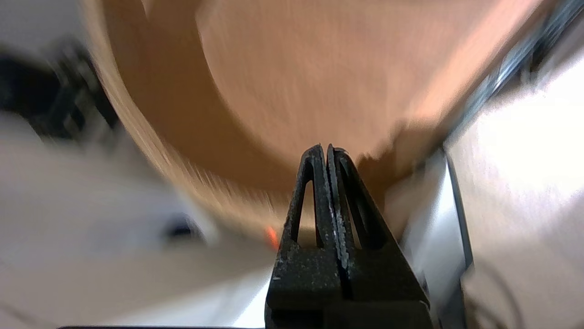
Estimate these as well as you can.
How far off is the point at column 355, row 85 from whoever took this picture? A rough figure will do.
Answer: 247 millimetres
